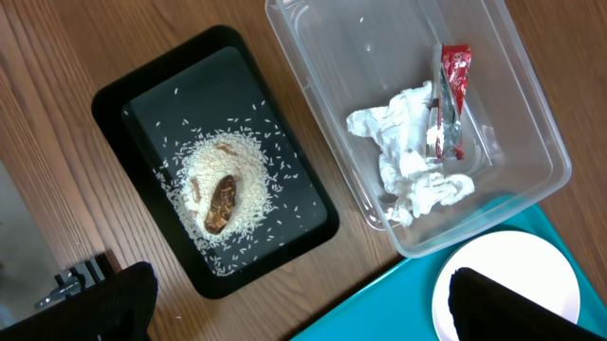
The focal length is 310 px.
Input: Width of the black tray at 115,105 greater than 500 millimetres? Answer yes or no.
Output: No.
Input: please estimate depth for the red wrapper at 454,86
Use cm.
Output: 33.5
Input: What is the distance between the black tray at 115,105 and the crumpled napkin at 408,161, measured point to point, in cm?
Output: 34.3
